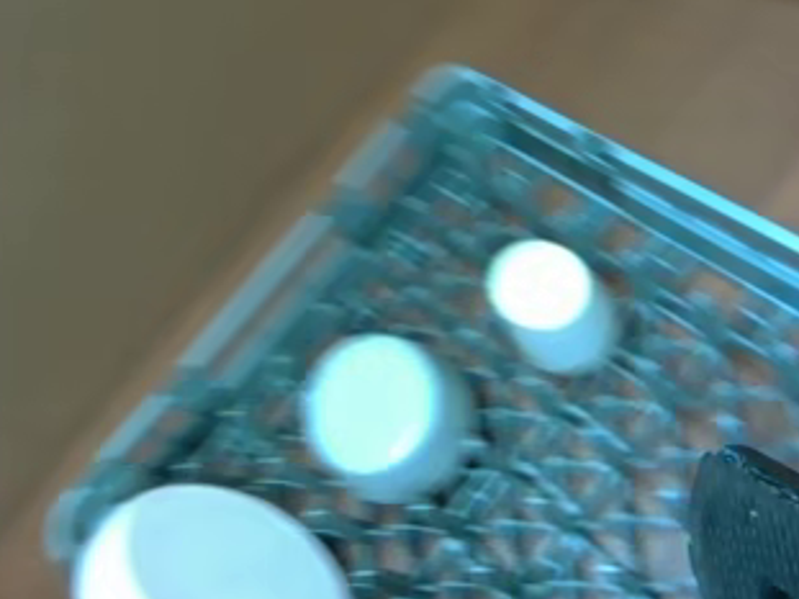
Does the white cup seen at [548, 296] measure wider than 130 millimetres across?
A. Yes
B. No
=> B.
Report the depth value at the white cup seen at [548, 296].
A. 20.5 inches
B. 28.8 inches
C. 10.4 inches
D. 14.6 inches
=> A.
